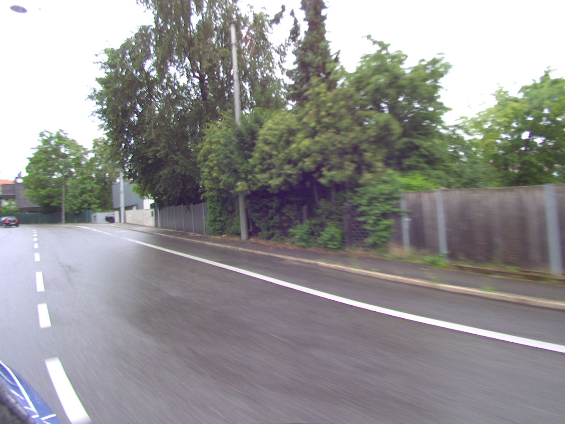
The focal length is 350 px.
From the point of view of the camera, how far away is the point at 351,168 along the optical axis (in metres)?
10.1

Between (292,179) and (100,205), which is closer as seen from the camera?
(292,179)

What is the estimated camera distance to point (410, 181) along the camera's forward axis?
31.5ft

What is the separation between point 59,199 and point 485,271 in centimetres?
6283

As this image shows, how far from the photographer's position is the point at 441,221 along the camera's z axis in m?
8.56

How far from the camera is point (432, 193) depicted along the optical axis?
872 cm

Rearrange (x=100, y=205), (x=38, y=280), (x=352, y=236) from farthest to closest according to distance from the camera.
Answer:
(x=100, y=205)
(x=352, y=236)
(x=38, y=280)

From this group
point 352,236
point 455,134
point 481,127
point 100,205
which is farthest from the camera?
point 100,205

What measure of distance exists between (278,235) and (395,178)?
5583 millimetres

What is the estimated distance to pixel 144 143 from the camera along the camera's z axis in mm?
20341

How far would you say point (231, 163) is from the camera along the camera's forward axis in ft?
46.0

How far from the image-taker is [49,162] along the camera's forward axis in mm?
58208

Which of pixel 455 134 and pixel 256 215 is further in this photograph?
pixel 256 215

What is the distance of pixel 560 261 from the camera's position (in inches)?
267

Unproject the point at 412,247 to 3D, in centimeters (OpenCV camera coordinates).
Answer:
(350, 91, 927)

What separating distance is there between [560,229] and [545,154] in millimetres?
9408

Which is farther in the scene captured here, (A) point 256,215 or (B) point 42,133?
(B) point 42,133

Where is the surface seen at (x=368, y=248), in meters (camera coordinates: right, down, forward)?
(2.59, 1.07, 10.49)

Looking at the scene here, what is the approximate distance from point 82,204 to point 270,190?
49222mm

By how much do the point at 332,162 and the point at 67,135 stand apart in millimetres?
60810

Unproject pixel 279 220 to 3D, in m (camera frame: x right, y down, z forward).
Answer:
(-0.12, 0.33, 14.07)

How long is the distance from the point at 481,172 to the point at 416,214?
4.44 metres

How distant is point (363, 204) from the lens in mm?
10447
